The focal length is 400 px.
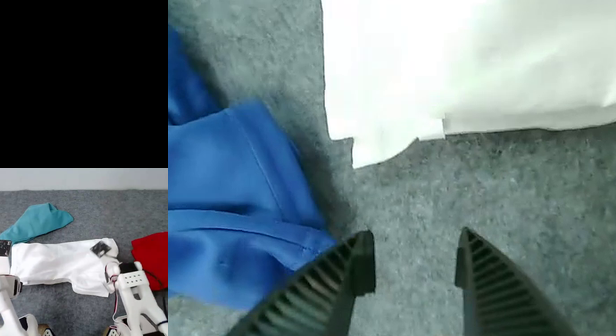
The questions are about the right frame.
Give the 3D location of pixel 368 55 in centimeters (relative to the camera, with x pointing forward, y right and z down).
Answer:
(21.0, -1.2, -5.8)

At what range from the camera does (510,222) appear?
21.8 centimetres

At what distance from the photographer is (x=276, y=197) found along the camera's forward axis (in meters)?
0.200

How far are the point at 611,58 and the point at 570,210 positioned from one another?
0.078 m

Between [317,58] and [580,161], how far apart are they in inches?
5.94

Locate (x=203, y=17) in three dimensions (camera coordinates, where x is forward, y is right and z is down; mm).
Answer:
(228, -104, -83)

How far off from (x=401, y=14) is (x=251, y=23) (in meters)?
0.084

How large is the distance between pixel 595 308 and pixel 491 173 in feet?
0.305

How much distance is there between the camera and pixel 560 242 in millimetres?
215

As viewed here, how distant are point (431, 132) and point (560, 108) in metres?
0.061

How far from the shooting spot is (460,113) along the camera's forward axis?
0.190m

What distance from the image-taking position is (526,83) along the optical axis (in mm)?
187

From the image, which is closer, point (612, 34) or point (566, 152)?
point (612, 34)

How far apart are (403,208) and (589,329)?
12.2 centimetres

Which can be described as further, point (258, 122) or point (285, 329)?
point (258, 122)

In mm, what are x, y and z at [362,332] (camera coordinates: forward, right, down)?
(236, -17, 97)

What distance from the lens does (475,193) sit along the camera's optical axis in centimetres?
21.8

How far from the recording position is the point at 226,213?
0.191m

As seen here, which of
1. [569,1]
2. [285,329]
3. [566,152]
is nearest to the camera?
[285,329]

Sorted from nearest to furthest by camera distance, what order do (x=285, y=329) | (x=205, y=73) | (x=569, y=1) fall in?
(x=285, y=329)
(x=569, y=1)
(x=205, y=73)

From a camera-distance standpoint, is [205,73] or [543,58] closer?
[543,58]

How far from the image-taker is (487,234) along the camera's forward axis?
0.219m

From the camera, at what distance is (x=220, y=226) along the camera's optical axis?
188 millimetres
